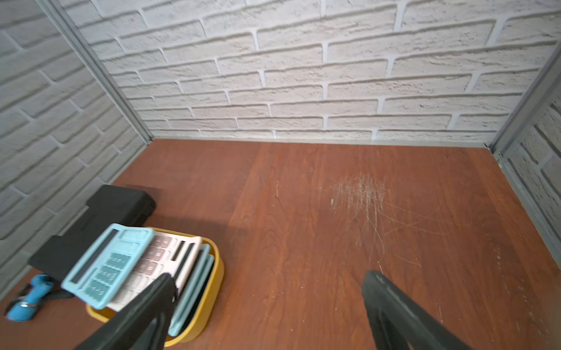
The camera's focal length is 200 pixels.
Input: Need the closer of pixel (503, 206) and pixel (452, 113) to the camera.
Output: pixel (503, 206)
Input: Need the closer of pixel (482, 187) and pixel (160, 89) to the camera.
Output: pixel (482, 187)
Input: Need the closer of pixel (332, 87) and pixel (108, 152) to the camera.
Output: pixel (332, 87)
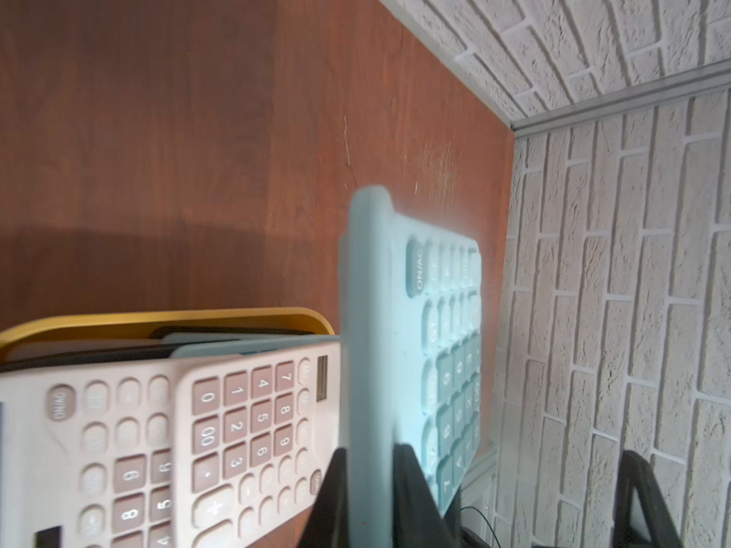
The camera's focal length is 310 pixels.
Input: Need the closer of pixel (261, 140) and pixel (145, 399) to the camera.
Output: pixel (145, 399)
Input: Need the closer of pixel (420, 85) and pixel (507, 375) to the camera.
Output: pixel (420, 85)
Input: Need the closer of pixel (418, 380) and pixel (605, 34) to the camera.
Output: pixel (418, 380)
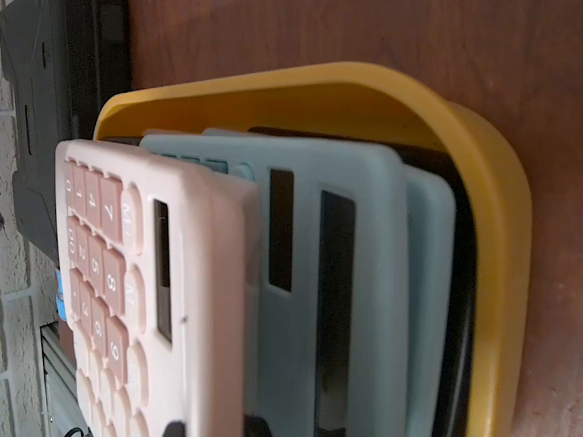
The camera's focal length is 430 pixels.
Input: Need the closer of pixel (498, 58) and pixel (470, 397) to the camera.
Output: pixel (470, 397)
Input: Need the closer of pixel (278, 141) and pixel (126, 10) to the camera.
Output: pixel (278, 141)
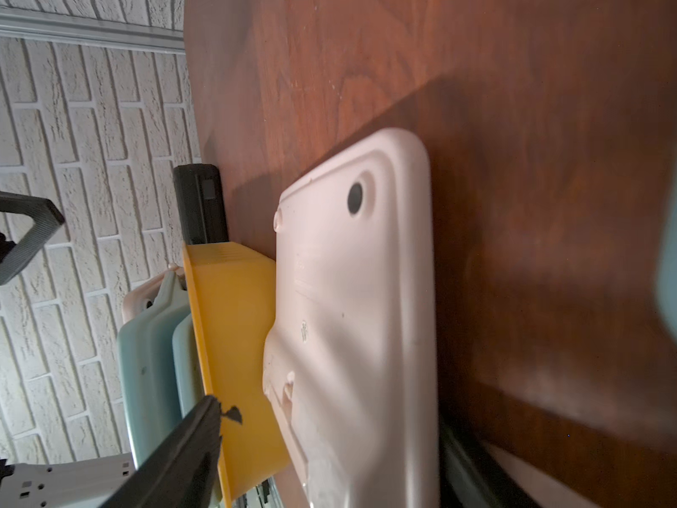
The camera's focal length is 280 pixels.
Input: Need the closer of pixel (387, 145) and pixel (58, 103) to the camera.
Output: pixel (387, 145)
